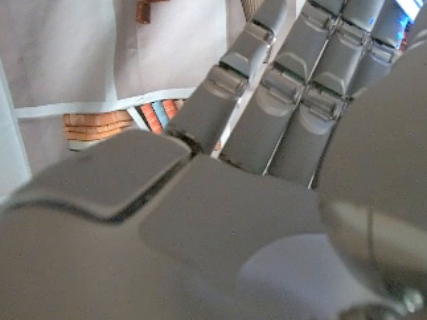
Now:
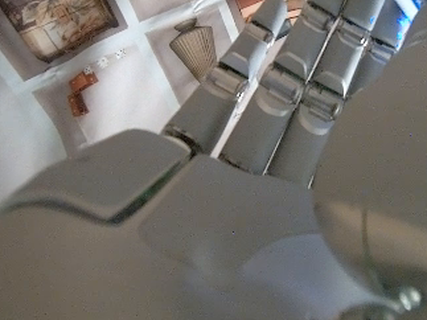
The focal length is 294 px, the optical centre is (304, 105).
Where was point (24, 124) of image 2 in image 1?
[91, 8]
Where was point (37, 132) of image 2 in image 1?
[99, 21]
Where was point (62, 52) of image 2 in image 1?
out of view
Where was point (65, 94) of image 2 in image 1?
out of view
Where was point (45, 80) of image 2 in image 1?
out of view
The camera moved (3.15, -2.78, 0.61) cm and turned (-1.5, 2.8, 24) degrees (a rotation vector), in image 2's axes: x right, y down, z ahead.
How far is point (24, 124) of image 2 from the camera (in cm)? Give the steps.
Same point in image 1: (91, 8)
Lens distortion: small, but non-square pixels can throw off triangulation
Depth: about 45.8 cm
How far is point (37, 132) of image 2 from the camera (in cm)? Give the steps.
Same point in image 1: (99, 21)
Lens distortion: small, but non-square pixels can throw off triangulation
Depth: about 46.6 cm
